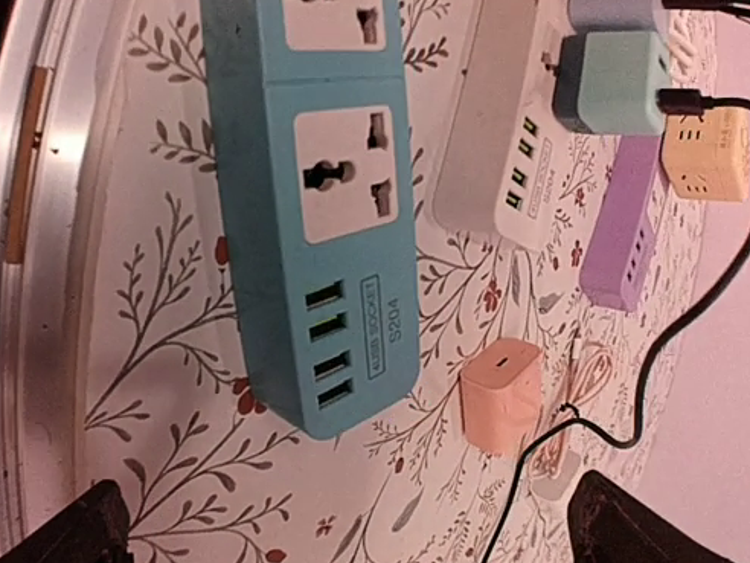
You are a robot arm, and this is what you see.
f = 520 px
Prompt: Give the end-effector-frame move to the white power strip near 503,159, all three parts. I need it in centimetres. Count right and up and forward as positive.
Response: 6.0, 3.8, 12.0

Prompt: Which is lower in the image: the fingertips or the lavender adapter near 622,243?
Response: the fingertips

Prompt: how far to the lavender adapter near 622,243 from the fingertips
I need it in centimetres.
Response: 27.9

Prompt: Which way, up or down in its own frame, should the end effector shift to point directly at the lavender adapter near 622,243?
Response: down

